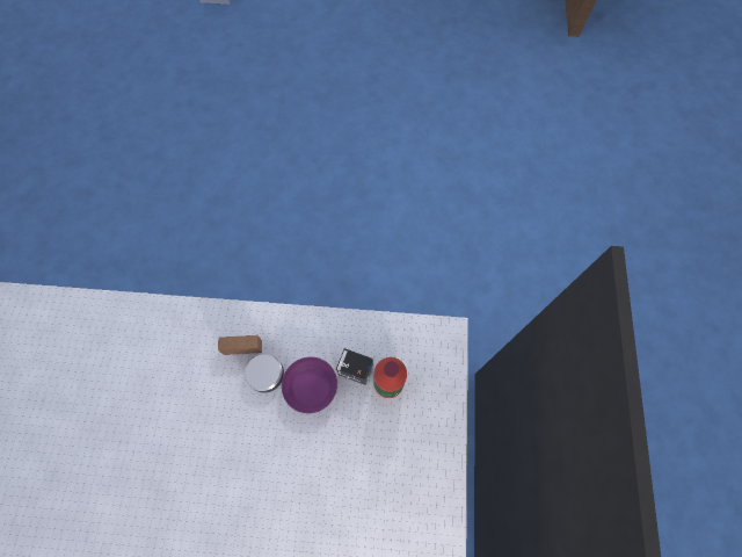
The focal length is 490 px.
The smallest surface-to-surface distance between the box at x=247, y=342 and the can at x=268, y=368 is 0.009m.
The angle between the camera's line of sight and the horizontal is 68 deg.
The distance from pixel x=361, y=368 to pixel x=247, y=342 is 0.265m.
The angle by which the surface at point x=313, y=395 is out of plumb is 90 deg.
